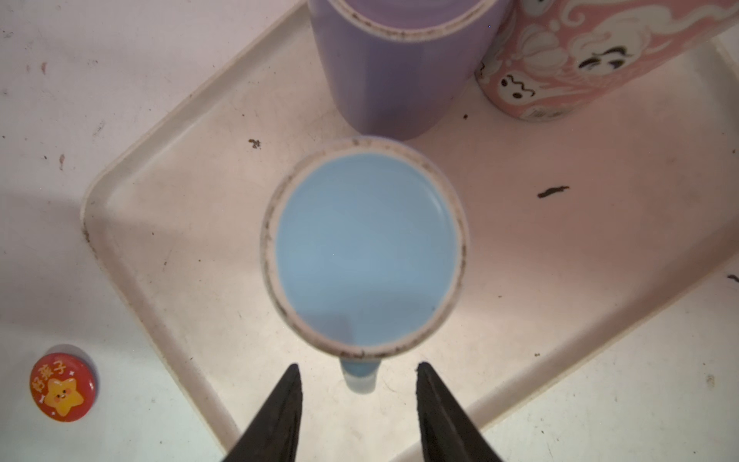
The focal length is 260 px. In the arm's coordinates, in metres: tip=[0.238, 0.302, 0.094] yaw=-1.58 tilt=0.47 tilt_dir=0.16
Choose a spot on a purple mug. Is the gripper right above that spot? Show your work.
Purple mug: at (401, 52)
Where the gripper would land: (361, 308)
Error right in the picture: about 0.018 m
Error up in the picture: about 0.108 m
Picture right, in the arm's axes = (cos(yaw), sin(yaw)) = (cos(-1.58), sin(-1.58)) = (-0.009, -1.000)
Picture up, in the arm's axes = (-sin(yaw), cos(yaw)) = (1.000, -0.009)
Move = error right * picture right + error up * picture up = 0.018 * (-0.009, -1.000) + 0.108 * (1.000, -0.009) = (0.108, -0.019) m
Target = tip + move = (0.238, 0.302) + (0.108, -0.019) = (0.346, 0.283) m
Distance to move = sqrt(0.108^2 + (-0.019)^2) = 0.110 m
Lined up (within 0.02 m)? 0.110 >= 0.02, so no
